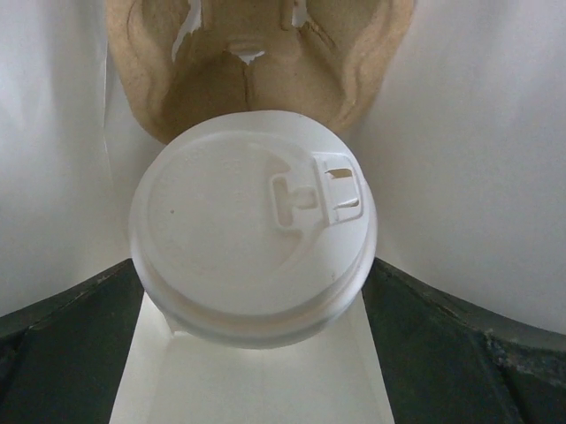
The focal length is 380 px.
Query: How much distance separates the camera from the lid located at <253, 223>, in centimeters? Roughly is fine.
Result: Approx. 11 cm
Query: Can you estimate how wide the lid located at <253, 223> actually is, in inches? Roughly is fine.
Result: Approx. 3 in
